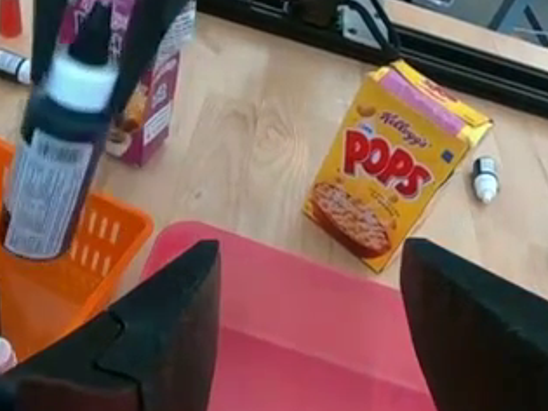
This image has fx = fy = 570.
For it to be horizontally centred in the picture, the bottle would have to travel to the right.
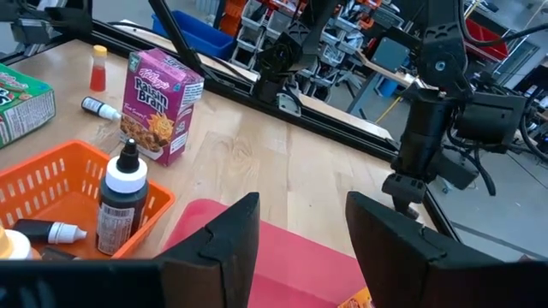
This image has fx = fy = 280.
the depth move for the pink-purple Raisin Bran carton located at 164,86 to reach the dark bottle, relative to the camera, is closer
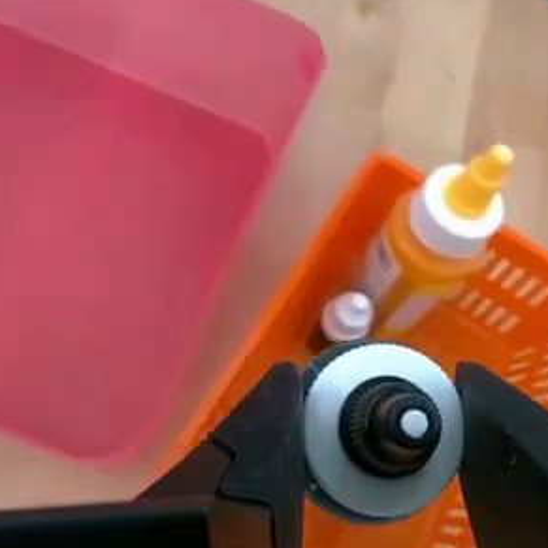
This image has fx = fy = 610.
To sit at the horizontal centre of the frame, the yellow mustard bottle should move left.
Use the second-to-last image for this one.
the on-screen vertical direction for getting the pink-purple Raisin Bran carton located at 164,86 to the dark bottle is down
